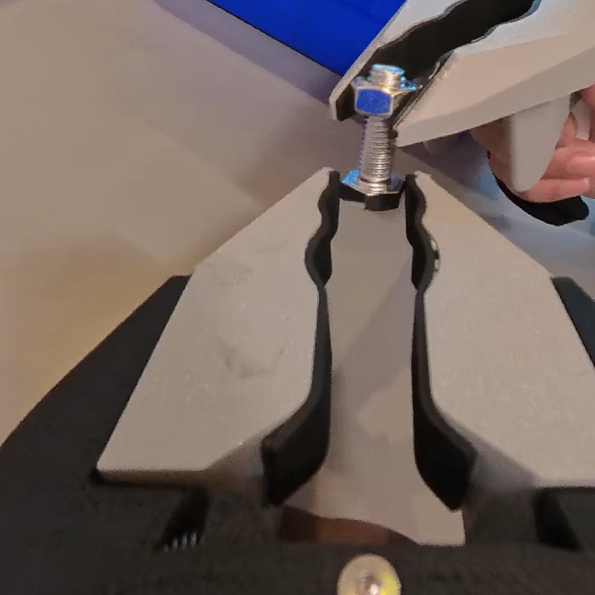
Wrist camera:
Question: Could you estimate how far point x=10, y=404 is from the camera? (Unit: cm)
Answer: I'd say 19.0 cm.

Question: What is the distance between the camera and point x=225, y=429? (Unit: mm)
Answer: I'd estimate 74 mm.

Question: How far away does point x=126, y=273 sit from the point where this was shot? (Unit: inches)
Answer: Maybe 8.8 in.

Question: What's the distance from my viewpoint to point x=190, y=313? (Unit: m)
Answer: It's roughly 0.091 m from the lens.

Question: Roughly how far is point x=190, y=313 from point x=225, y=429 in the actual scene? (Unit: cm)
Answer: Close to 2.4 cm.

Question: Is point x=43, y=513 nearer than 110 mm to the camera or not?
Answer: yes

